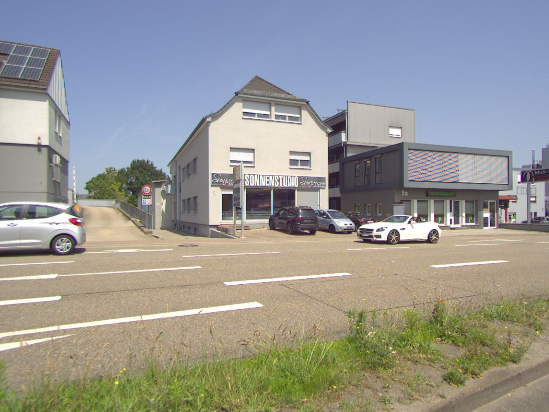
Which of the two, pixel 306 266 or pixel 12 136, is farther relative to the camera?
pixel 12 136

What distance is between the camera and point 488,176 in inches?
1317

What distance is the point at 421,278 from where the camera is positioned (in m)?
7.08

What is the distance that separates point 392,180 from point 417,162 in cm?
260

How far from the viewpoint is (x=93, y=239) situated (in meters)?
9.76

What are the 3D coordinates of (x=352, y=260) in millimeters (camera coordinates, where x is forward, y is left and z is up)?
(9313, -2121, -1427)

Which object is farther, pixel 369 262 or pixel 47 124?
pixel 47 124

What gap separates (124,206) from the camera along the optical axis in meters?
35.0

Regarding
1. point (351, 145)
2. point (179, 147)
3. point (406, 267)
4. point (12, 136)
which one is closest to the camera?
point (406, 267)

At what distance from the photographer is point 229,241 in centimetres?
1323

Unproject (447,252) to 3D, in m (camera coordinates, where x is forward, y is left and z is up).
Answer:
(11.57, -5.77, -1.48)

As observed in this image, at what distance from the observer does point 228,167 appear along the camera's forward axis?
80.4ft

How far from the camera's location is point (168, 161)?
4459 cm

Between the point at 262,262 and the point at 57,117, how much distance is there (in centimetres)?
2269

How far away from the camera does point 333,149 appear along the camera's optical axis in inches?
1686

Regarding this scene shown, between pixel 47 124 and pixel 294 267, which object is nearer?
pixel 294 267

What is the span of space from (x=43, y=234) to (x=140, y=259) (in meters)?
3.10

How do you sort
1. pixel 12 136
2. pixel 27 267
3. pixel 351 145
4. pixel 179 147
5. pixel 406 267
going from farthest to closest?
pixel 351 145
pixel 179 147
pixel 12 136
pixel 406 267
pixel 27 267

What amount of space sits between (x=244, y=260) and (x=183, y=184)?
89.3 feet

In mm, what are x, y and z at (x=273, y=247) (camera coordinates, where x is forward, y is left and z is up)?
(11765, 48, -1378)

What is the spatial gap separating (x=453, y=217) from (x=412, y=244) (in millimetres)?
22968

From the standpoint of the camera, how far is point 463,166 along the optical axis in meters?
32.3

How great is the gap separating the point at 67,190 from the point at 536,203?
71.6 metres
